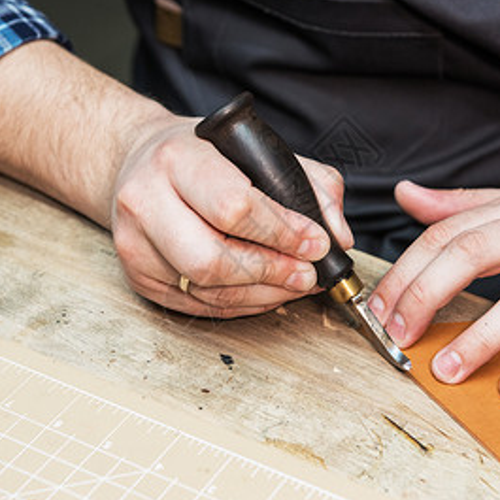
Input: What's the depth to the tool blade @ (376, 333)?
Output: about 23.0 inches
Input: Looking at this photo, what's the depth of point (87, 153)?
Output: about 25.7 inches
Input: Where along the depth axis is the leather working tool @ (299, 199), counting from the camera?
Output: about 22.1 inches
Input: I want to know how far point (323, 110) is from the camera.
Output: about 28.6 inches
Input: In terms of distance to the camera, which is greater: the orange leather piece @ (478, 393) or point (168, 31)?
Output: point (168, 31)
Input: What's the camera's distance to point (246, 319)?
Output: about 23.9 inches
Input: Not the pixel distance, the real one: how far is point (87, 153) from the tool blade @ (376, 333)?
Output: about 7.3 inches
